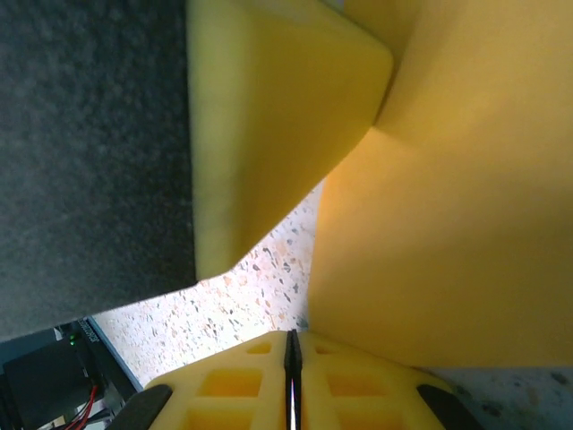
closest between the spot at (387, 159) and the spot at (178, 337) ... spot at (387, 159)
sensor-to-spot at (273, 362) distance (inches) ... 2.8
the spot at (252, 258) distance from viewpoint (inches) ... 4.0
camera-nearest of the spot at (386, 365) and the spot at (28, 60) ... spot at (28, 60)
3D dist the spot at (28, 60) to the spot at (178, 337) (inches) ... 6.3
line length the spot at (252, 258) to the spot at (387, 159) (inches) ... 2.1
estimated 3D distance, the spot at (343, 289) to the spot at (273, 362) (inches) ... 0.9
